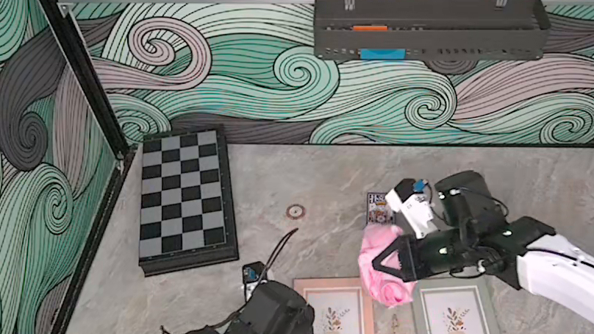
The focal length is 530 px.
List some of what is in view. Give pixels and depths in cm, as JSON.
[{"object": "black white chessboard", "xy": [187, 212], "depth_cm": 107.0}]
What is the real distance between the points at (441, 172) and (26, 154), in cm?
81.3
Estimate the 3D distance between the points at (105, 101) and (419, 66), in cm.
68.4
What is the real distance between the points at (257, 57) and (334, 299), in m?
0.522
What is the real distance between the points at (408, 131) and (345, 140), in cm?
15.0
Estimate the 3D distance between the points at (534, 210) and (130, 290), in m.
0.821
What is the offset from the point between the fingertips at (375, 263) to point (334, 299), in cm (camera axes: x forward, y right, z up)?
13.8, -6.9, -8.6
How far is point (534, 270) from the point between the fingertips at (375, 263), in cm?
29.7
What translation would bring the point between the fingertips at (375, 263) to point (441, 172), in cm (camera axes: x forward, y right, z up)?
35.7, 16.5, 15.5
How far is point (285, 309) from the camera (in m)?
0.639
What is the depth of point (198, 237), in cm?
103.7
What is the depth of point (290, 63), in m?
1.115
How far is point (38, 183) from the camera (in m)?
0.961
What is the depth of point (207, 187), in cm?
112.2
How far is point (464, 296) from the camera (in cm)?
96.8
